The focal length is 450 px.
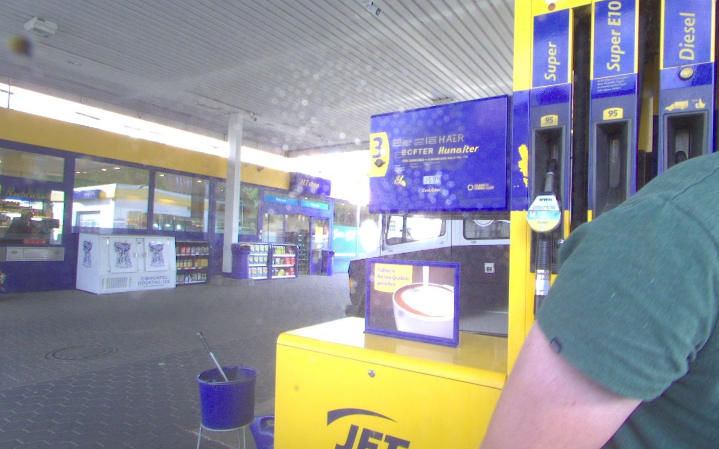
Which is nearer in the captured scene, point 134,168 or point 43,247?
point 43,247

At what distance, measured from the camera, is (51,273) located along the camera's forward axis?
950 centimetres

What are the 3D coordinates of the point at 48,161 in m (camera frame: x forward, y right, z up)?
(10.29, -7.06, 1.38)

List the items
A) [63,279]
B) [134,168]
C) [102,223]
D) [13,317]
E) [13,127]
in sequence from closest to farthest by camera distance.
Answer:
[13,317] < [13,127] < [63,279] < [102,223] < [134,168]

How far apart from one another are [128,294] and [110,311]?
6.22 feet

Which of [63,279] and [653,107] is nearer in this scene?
[653,107]

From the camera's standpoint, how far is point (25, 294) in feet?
28.9

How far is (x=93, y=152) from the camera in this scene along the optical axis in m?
10.1

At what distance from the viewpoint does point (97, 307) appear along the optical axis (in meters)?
8.16

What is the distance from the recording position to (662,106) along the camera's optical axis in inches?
40.6

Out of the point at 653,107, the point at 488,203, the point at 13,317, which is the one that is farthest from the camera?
the point at 13,317

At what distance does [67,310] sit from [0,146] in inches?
154

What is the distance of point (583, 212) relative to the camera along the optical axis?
1.11 metres

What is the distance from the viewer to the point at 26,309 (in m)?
7.50

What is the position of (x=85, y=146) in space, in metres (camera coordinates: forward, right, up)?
(9.96, -6.02, 1.65)

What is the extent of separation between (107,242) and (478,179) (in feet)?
33.1

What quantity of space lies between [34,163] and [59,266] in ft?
11.7

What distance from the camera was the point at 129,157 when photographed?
1076cm

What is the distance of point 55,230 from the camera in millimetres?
9588

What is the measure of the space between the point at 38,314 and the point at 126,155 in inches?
179

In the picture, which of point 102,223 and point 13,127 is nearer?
point 13,127

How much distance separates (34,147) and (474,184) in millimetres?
10644

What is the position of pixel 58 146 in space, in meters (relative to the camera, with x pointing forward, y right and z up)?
(9.49, -6.30, 1.58)
